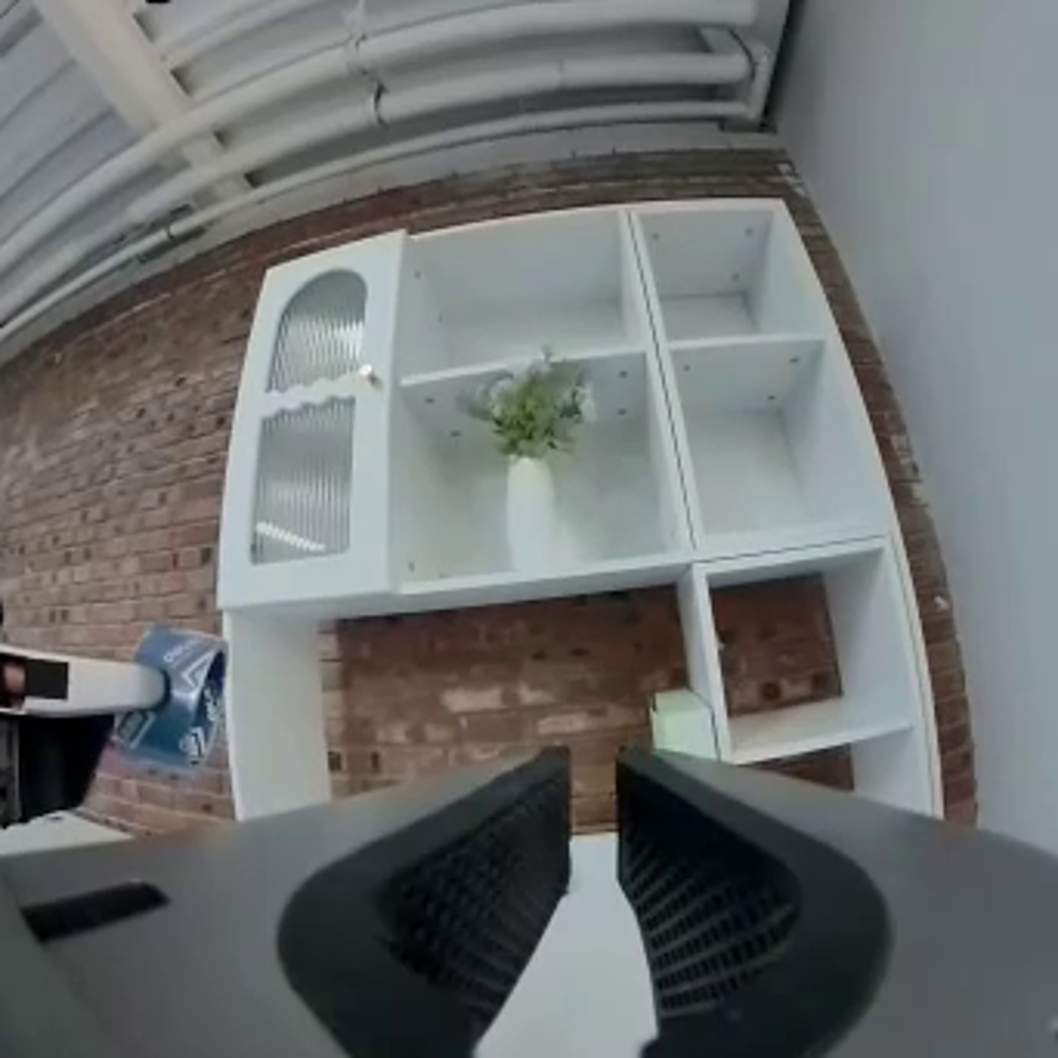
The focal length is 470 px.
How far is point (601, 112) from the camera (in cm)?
108.7
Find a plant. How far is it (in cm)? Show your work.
Pixel: (536, 403)
Edges: (496, 435), (582, 381)
Size in pixels = sqrt((582 - 496)^2 + (435 - 381)^2) = 102 px
Physical size: about 15.1 cm
Distance = focal length * physical size / size in pixels = 470 * 15.1 / 102 = 69.6 cm
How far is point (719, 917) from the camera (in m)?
0.071
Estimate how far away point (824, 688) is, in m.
0.855
